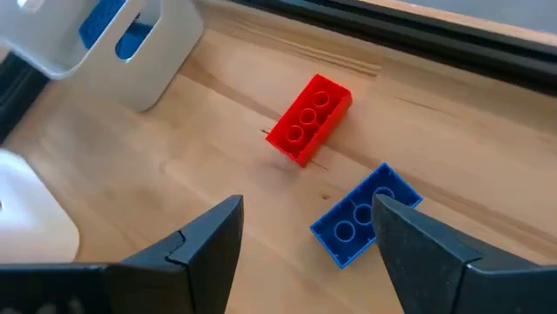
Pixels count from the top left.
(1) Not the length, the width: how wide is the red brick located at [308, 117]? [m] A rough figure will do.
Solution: That'd be about 0.04 meters.
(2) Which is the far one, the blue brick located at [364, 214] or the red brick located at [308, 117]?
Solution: The red brick is the more distant one.
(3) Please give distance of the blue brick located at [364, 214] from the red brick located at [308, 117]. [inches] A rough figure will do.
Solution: My estimate is 3 inches.
